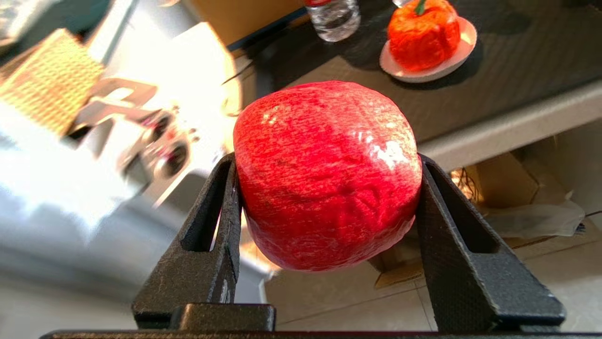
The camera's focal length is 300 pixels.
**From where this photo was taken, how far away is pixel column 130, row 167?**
45.6 cm.

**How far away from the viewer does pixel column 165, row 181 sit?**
38.6 cm.

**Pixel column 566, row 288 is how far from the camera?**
88.1 cm.

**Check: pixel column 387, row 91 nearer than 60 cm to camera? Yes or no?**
Yes.

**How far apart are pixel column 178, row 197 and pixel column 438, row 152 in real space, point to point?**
30.5 cm.

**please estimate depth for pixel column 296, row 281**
122.8 cm.

